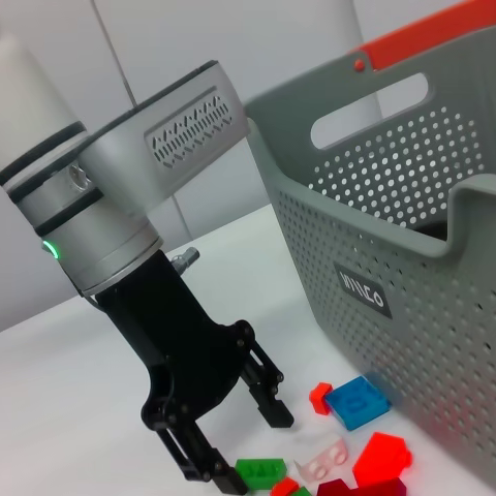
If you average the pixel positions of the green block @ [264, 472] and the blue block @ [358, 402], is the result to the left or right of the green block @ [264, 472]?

Right

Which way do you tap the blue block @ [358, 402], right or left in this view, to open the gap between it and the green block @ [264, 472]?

Right

